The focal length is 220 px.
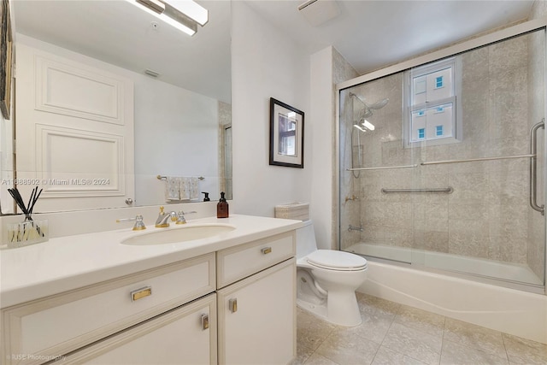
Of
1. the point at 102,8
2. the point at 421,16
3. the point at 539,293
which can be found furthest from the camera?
the point at 421,16

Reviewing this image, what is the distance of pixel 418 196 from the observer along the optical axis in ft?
7.72

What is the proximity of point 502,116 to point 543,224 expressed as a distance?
971 millimetres

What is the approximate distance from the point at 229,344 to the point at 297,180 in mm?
1532

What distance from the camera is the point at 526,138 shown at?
1779mm

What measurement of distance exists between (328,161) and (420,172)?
3.12 feet

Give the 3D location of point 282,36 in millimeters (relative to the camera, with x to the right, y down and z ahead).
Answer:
(81, -1314, 2016)

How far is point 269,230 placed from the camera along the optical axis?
1.00m

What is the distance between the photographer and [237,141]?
1.60 meters

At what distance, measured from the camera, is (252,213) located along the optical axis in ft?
5.58

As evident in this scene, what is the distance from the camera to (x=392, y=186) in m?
2.50

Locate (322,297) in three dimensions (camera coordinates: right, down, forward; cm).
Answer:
(40, 93, 180)

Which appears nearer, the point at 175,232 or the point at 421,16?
the point at 175,232

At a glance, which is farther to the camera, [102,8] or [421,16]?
[421,16]

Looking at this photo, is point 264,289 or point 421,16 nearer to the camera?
point 264,289

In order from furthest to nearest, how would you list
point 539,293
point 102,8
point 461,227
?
1. point 461,227
2. point 539,293
3. point 102,8

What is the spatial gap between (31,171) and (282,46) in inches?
76.4

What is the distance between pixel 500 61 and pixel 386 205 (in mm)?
1589

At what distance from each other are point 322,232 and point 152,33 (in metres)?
2.07

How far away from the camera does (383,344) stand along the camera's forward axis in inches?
54.5

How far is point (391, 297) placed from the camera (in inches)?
75.0

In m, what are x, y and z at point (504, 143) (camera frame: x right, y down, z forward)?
(1.99, -0.34, 1.93)

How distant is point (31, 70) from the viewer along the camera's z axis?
86cm
